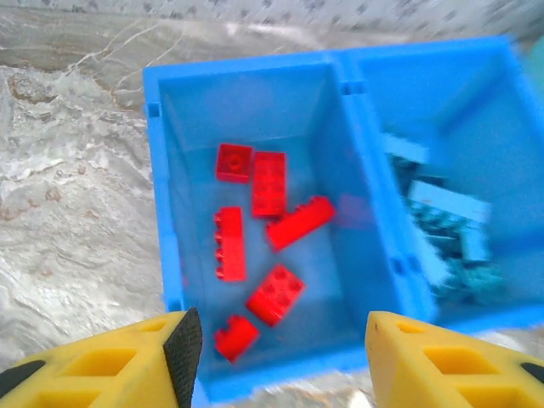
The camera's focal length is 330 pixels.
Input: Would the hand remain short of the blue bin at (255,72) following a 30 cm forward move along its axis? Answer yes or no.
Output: no
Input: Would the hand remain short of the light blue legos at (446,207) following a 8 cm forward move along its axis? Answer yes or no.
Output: yes
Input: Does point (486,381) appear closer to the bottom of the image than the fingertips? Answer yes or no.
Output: yes
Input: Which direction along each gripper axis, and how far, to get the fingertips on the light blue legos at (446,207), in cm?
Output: right 14 cm, down 5 cm, forward 19 cm
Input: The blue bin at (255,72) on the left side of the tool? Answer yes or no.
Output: yes
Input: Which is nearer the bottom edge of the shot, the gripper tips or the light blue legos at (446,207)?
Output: the gripper tips
